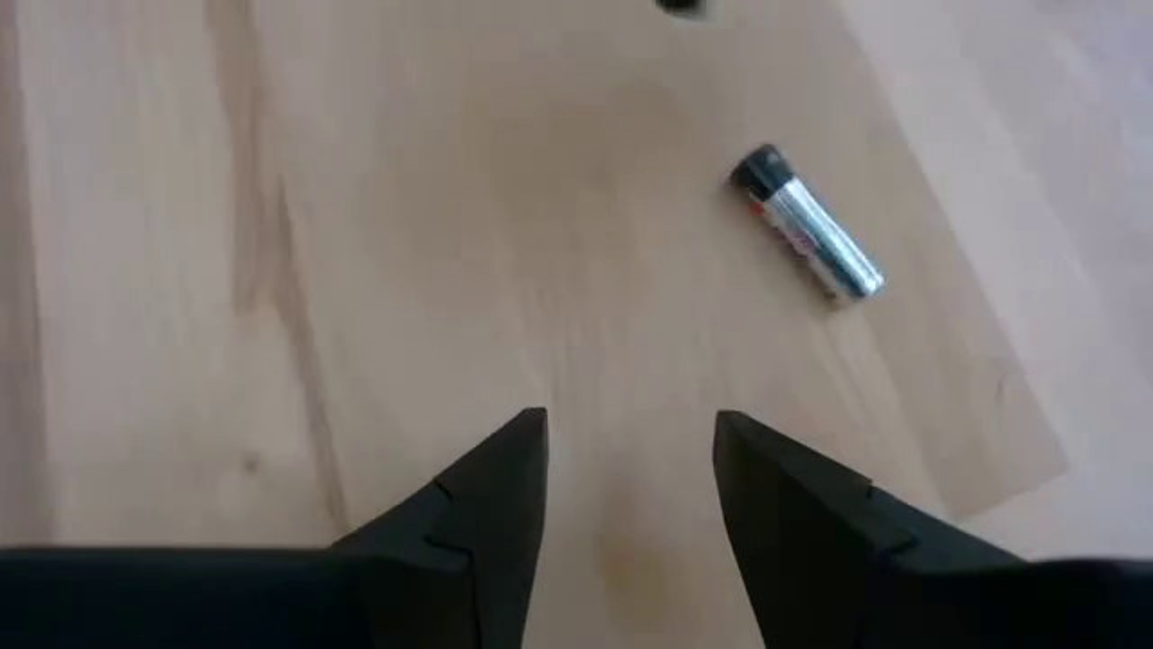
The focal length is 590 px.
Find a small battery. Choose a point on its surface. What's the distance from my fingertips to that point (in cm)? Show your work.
Where the fingertips would meet: at (634, 427), depth ≈ 10.9 cm
Small battery: at (782, 199), depth ≈ 15.5 cm
Forward = object depth - fingertip depth = 15.5 - 10.9 = 4.6 cm
Right of the fingertips ≈ 4.4 cm
Down from the fingertips ≈ -5.3 cm
Distance = sqrt(forward^2 + right^2 + down^2) = sqrt(4.6^2 + 4.4^2 + (-5.3)^2) = 8.3 cm
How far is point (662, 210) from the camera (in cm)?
15.2
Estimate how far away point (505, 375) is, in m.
0.128
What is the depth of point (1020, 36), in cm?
21.7
